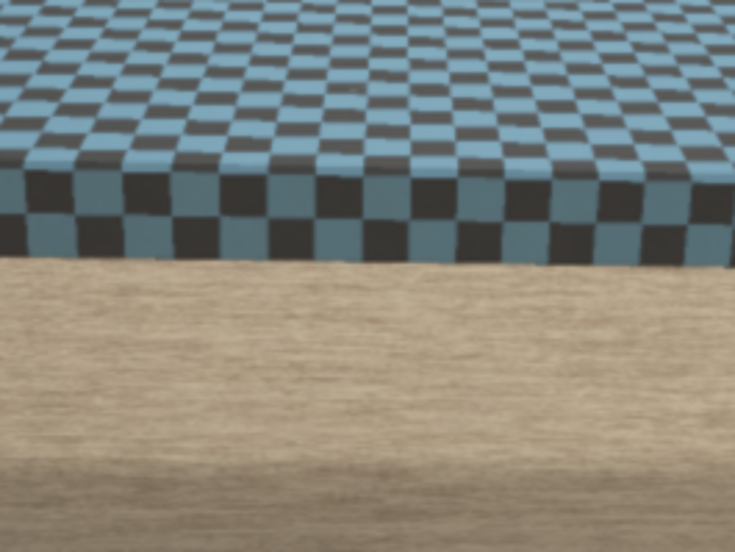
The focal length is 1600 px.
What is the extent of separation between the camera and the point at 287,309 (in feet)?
6.784

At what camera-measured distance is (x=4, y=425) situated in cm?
180.5

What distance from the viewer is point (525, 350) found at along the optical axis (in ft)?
6.460

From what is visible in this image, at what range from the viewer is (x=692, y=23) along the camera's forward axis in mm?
595
